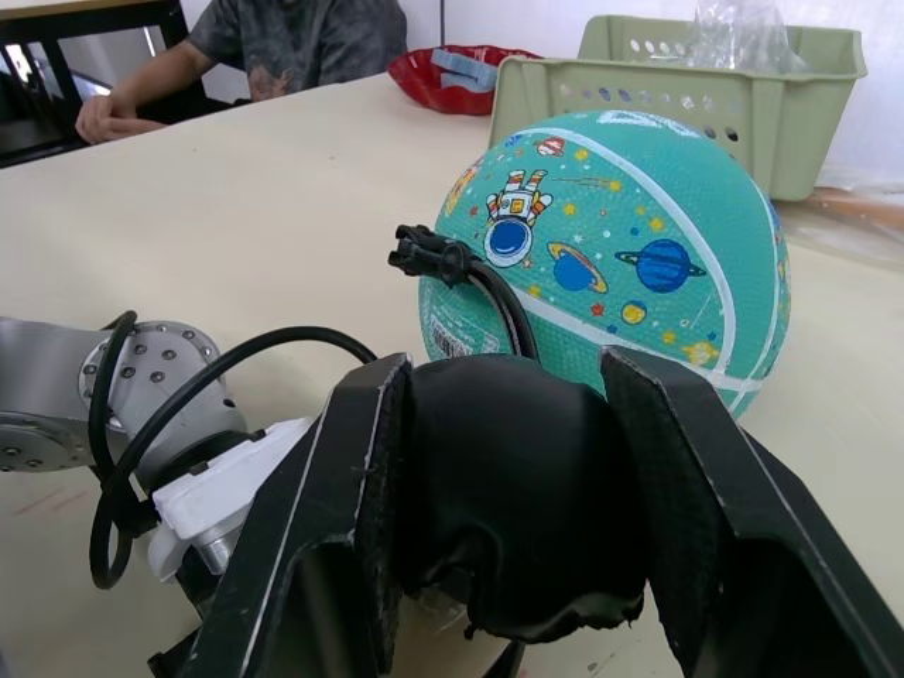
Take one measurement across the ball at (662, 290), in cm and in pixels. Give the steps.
True size ≈ 15.3 cm
Endpoints: (531, 126), (750, 400)
Apparent size = √((750 - 531)² + (400 - 126)²) = 351 px
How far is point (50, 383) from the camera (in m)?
0.223
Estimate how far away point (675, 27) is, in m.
0.656
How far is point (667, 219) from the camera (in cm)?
20.5
